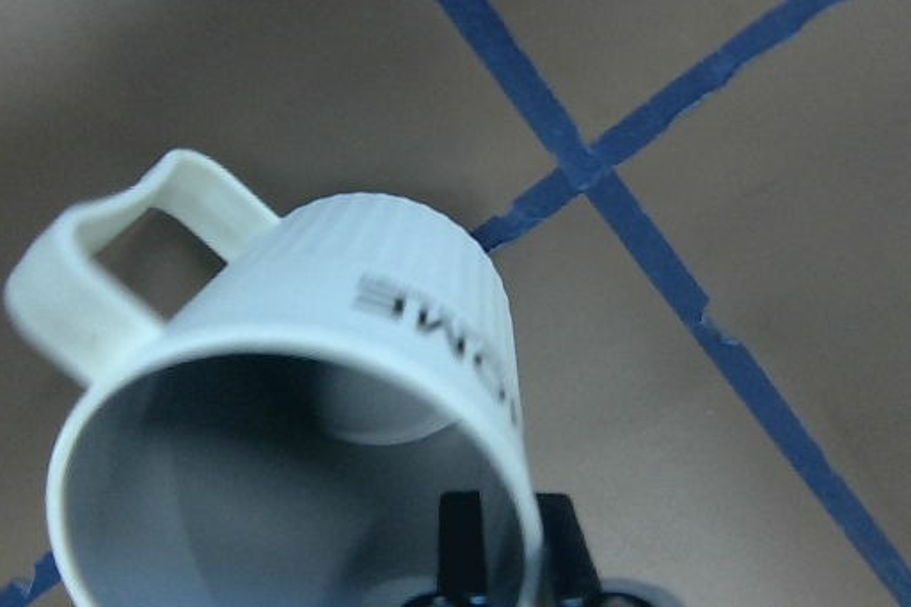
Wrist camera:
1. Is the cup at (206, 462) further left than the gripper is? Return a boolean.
True
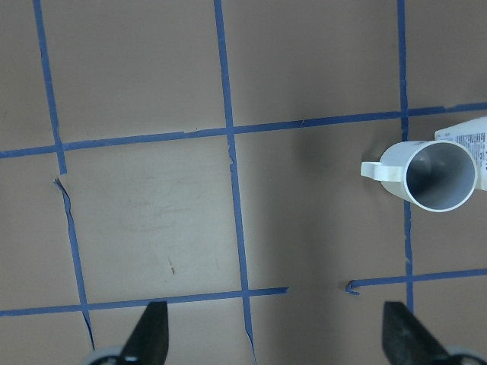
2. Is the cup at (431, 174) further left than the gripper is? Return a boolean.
False
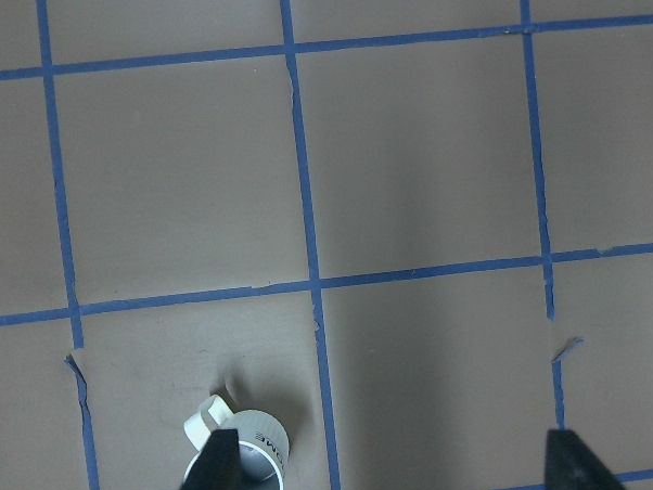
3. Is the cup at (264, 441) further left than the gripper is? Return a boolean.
True
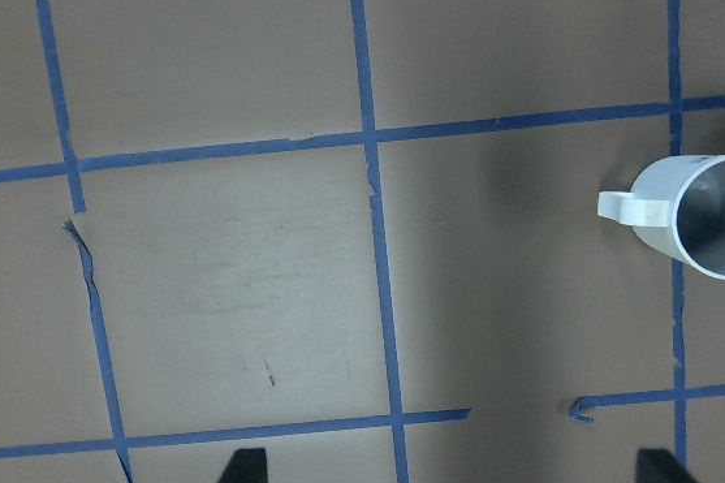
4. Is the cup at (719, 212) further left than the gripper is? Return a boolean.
False
